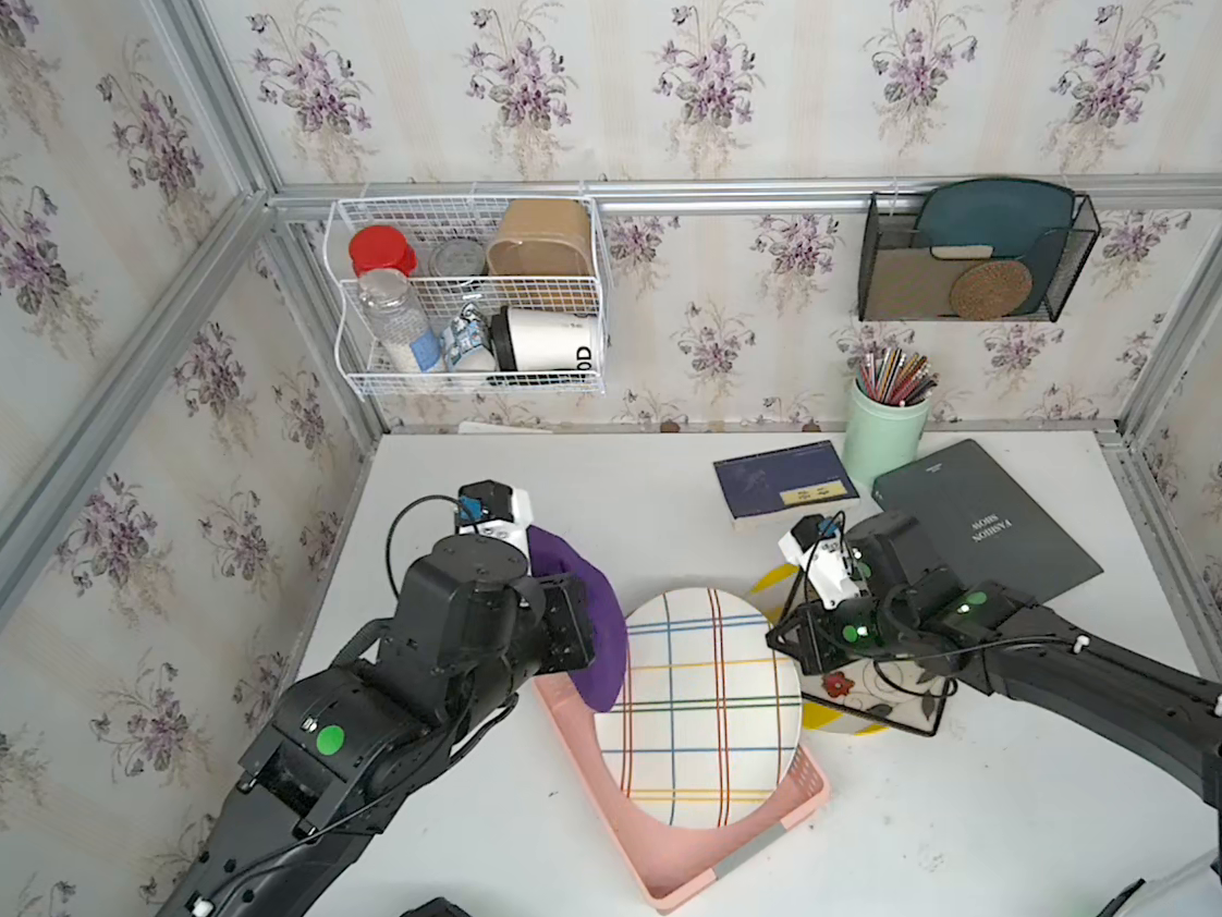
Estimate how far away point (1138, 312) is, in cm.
111.9
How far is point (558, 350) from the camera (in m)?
0.949
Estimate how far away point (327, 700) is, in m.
0.430
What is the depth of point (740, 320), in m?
1.144
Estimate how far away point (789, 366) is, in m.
1.182
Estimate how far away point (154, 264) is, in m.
0.806
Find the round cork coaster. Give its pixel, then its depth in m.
(986, 290), 0.996 m
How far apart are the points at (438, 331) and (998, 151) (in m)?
0.709
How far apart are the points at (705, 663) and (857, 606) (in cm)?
20.9
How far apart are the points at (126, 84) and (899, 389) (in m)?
0.916
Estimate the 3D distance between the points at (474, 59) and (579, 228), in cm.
20.7
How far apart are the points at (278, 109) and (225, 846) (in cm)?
82.8
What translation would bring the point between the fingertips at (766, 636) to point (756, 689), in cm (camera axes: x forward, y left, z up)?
0.7, 1.0, -5.8
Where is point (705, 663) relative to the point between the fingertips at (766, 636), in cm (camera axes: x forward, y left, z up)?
2.9, 6.5, -3.4
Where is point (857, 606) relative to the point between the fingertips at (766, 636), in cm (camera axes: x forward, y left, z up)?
-9.9, -8.0, 4.5
